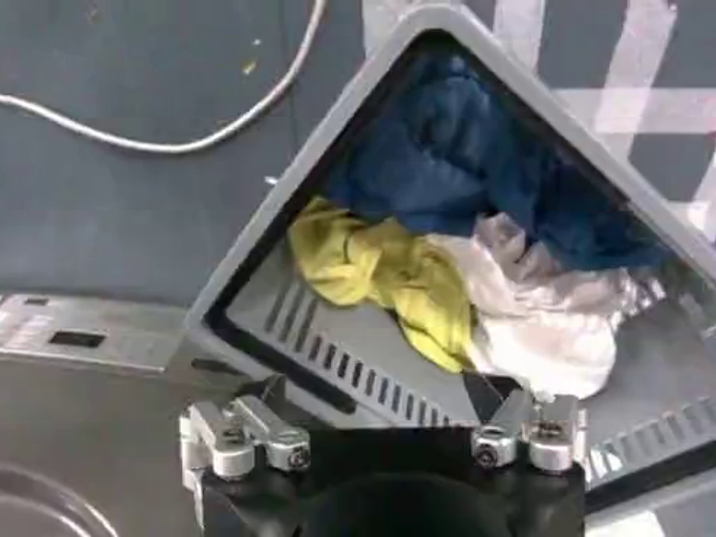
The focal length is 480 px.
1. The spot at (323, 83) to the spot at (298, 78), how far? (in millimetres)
Best guess: 19 millimetres.
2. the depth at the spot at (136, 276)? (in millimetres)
484 millimetres, roughly.
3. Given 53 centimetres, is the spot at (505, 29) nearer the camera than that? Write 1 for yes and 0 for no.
1
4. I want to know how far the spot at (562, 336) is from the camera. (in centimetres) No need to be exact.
The camera is 47 centimetres from the spot at (562, 336).
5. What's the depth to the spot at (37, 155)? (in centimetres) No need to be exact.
About 41 centimetres from the camera.
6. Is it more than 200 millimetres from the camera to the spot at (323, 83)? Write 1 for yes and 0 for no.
1
